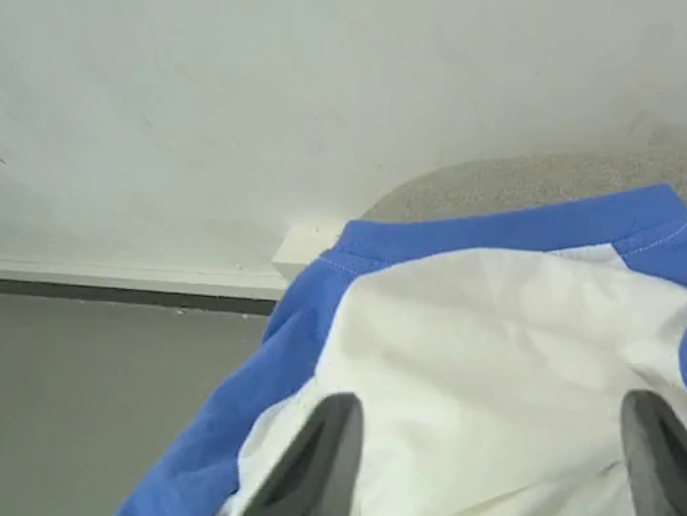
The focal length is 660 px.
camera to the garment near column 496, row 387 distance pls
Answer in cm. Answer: 20.5 cm.
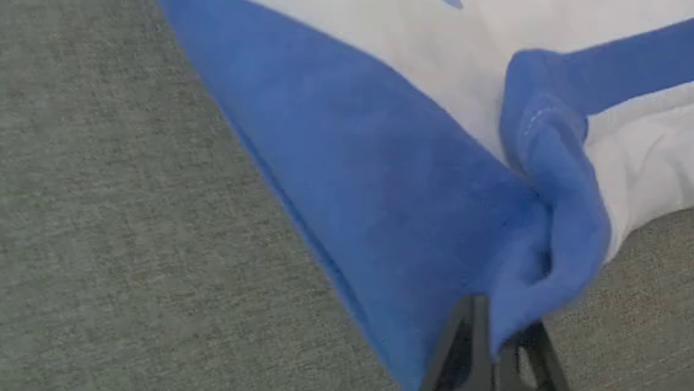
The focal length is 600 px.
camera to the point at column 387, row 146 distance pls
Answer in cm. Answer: 13.7 cm.
